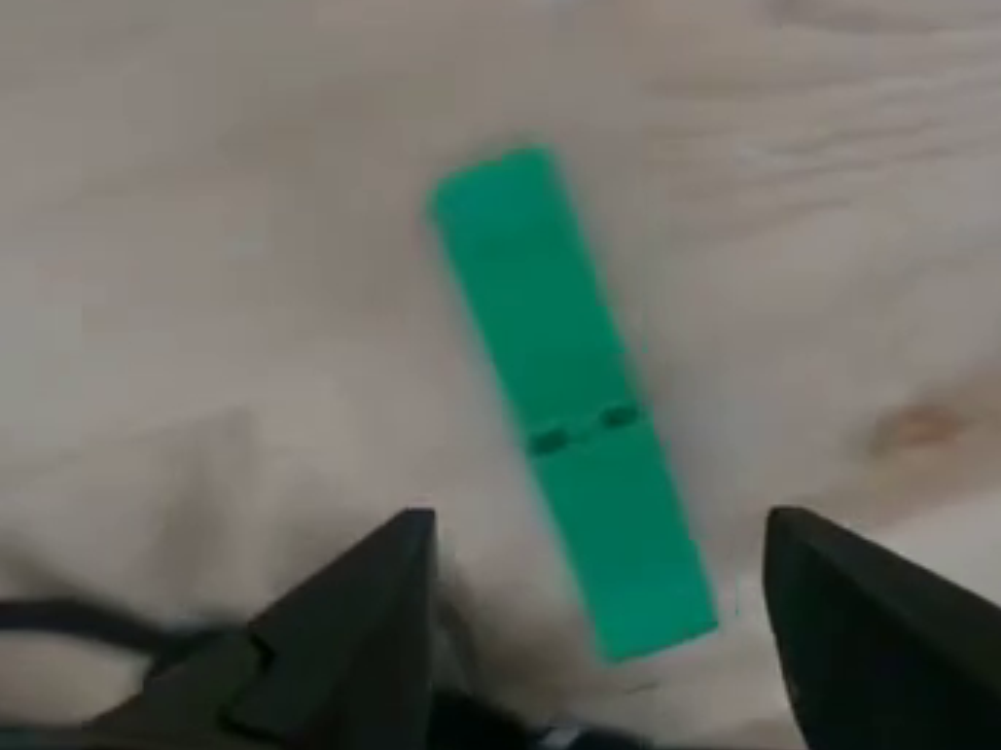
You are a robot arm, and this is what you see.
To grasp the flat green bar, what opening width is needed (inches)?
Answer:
About 0.7 inches.
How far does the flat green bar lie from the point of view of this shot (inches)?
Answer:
About 5.2 inches.
